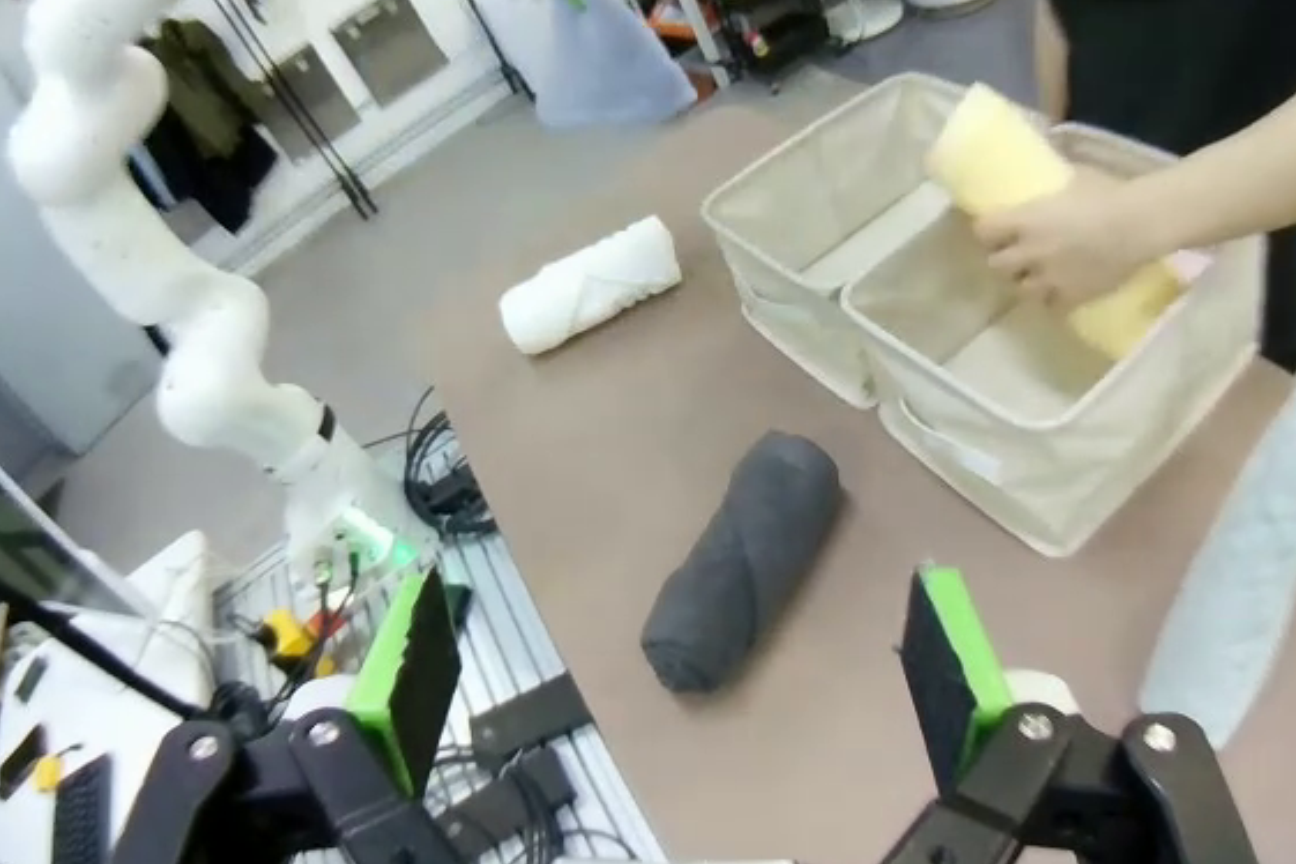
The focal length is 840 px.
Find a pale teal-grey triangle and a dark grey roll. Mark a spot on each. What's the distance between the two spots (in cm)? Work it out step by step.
Pale teal-grey triangle: at (1269, 541), depth ~ 37.1 cm
Dark grey roll: at (745, 555), depth ~ 57.8 cm
Gap across the image ~ 27.9 cm
Depth gap = 57.8 - 37.1 = 20.7 cm
Straight-line distance = sqrt(gap across the image**2 + depth gap**2) = sqrt(27.9**2 + 20.7**2) = 34.7 cm
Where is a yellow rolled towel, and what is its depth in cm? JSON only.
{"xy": [999, 158], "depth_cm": 54.5}
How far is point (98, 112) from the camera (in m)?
0.648
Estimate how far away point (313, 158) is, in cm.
398.9
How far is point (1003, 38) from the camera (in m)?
2.852
